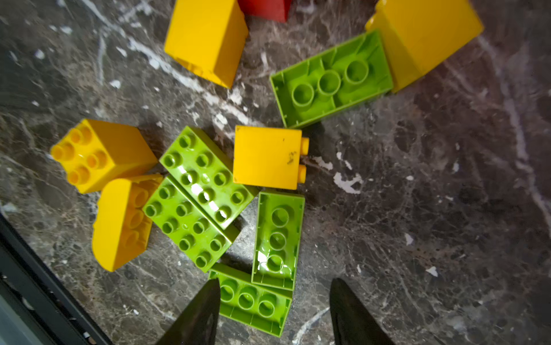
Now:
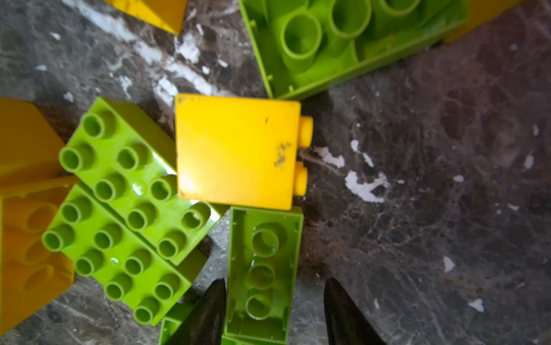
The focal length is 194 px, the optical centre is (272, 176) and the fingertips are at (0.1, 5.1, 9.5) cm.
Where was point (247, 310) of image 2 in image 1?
[266, 266]
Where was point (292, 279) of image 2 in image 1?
[297, 242]
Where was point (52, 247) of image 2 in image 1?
[149, 215]
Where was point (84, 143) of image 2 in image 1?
[176, 152]
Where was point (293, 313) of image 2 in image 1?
[298, 274]
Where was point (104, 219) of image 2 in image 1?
[181, 198]
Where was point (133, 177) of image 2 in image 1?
[202, 172]
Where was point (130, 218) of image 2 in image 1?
[199, 196]
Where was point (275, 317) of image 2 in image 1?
[286, 272]
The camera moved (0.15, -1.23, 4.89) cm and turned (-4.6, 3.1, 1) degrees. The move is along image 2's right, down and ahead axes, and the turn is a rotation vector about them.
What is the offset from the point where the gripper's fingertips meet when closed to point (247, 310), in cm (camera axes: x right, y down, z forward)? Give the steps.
In image 1: (266, 266)
Lens distortion: small
Without the rotation = (266, 266) rotated by (4.6, -3.1, -1) degrees = (257, 248)
Shift in y = 248 − 310 = -62 px
Pixels from centre = 248 − 176 = 72 px
Depth = (focal length × move down − pixels from centre × move ahead) ÷ shift = (194 × (-1.23) − 72 × 4.89) ÷ (-62) = (-238.62 − 352.08) ÷ (-62) = -590.7 ÷ (-62) = 9.5 cm
Right of the camera ≈ -1.3 cm
Down from the camera ≈ 6.1 cm
Offset = (right, down, depth) − fingertips = (-1.3, 6.1, 9.5) − (0.1, 5.1, 9.5) = (-1.4, 1.0, 0.0) cm
Between the fingers? yes
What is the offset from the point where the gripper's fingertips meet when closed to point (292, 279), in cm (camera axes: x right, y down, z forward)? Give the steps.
In image 1: (297, 242)
Lens distortion: small
Without the rotation = (297, 242) rotated by (4.6, -3.1, -1) degrees = (287, 224)
Shift in y = 224 − 279 = -55 px
Pixels from centre = 224 − 176 = 48 px
Depth = (focal length × move down − pixels from centre × move ahead) ÷ shift = (194 × (-1.23) − 48 × 4.89) ÷ (-55) = (-238.62 − 234.72) ÷ (-55) = -473.34 ÷ (-55) = 8.6 cm
Right of the camera ≈ 0.9 cm
Down from the camera ≈ 4.2 cm
Offset = (right, down, depth) − fingertips = (0.9, 4.2, 8.6) − (0.1, 5.1, 9.5) = (0.8, -0.9, -0.9) cm
Between the fingers? maybe
